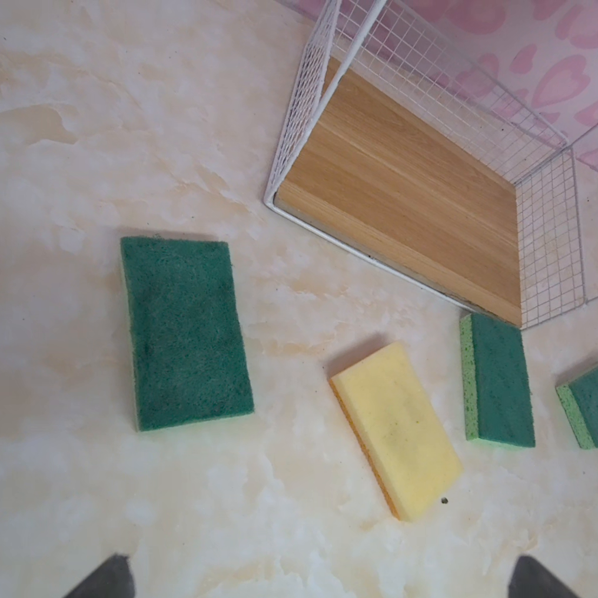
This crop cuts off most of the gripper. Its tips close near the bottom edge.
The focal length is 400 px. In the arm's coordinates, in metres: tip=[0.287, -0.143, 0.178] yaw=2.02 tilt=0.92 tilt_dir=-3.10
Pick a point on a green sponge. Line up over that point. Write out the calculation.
Green sponge: at (188, 333)
Where the gripper would land: (180, 539)
Error right in the picture ≈ -0.012 m (measured in the arm's xy plane; from this camera angle, the point appears right of the landing spot)
Error up in the picture ≈ 0.113 m
Picture right, in the arm's axes = (cos(yaw), sin(yaw)) = (cos(2.02), sin(2.02)) = (-0.434, 0.901)
Picture up, in the arm's axes = (-sin(yaw), cos(yaw)) = (-0.901, -0.434)
Move = error right × picture right + error up × picture up = -0.012 × (-0.434, 0.901) + 0.113 × (-0.901, -0.434) = (-0.097, -0.060) m
Goal = tip + move = (0.287, -0.143) + (-0.097, -0.060) = (0.190, -0.203) m
Length of the move = √((-0.097)² + (-0.060)²) = 0.114 m
Lined up already (within 0.02 m)? 0.114 ≥ 0.02, so no
